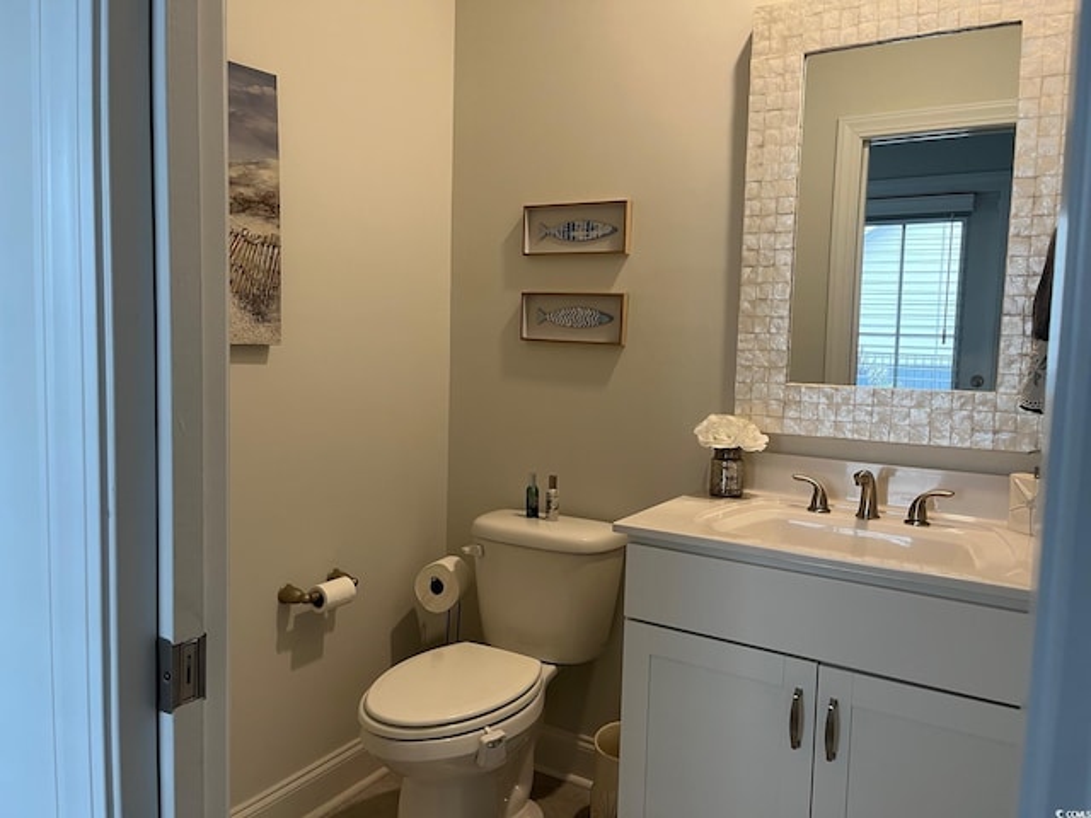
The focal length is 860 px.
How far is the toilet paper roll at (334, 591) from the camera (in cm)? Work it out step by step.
Endpoints: (311, 605), (357, 590)
Real size ≈ 11.9 cm
Size in pixels = √((357 - 311)² + (605 - 590)²) = 48 px
Distance from the camera = focal length × real size / size in pixels = 860 × 11.9 / 48 = 213.2 cm
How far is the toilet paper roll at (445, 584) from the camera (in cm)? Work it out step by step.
Endpoints: (441, 557), (441, 614)
Real size ≈ 15.7 cm
Size in pixels = 614 - 557 = 57 px
Distance from the camera = focal length × real size / size in pixels = 860 × 15.7 / 57 = 236.9 cm
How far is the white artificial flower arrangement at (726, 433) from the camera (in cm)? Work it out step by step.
Endpoints: (693, 429), (768, 436)
Real size ≈ 17.8 cm
Size in pixels = √((768 - 693)² + (436 - 429)²) = 75 px
Distance from the camera = focal length × real size / size in pixels = 860 × 17.8 / 75 = 204.1 cm
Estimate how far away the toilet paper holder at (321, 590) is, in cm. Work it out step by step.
Endpoints: (280, 604), (358, 579)
Real size ≈ 20.2 cm
Size in pixels = √((358 - 280)² + (604 - 579)²) = 82 px
Distance from the camera = focal length × real size / size in pixels = 860 × 20.2 / 82 = 211.9 cm
